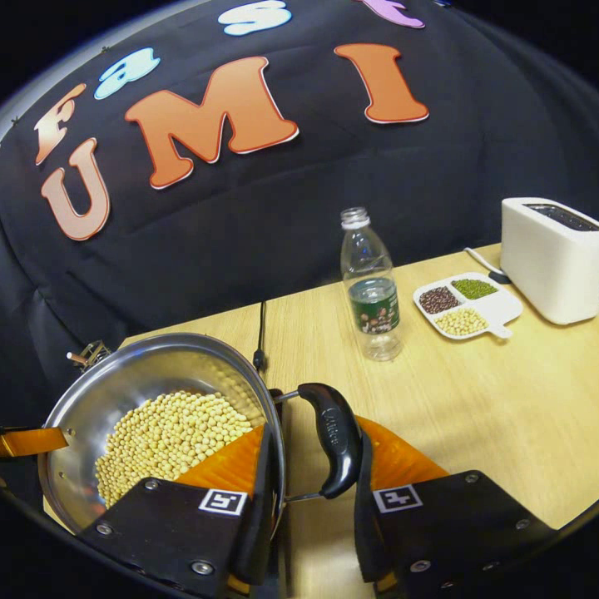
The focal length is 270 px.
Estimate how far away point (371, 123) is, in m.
0.41
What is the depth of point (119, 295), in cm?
69.5
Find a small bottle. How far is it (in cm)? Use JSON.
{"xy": [365, 256], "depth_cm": 28.1}
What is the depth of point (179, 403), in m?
0.23
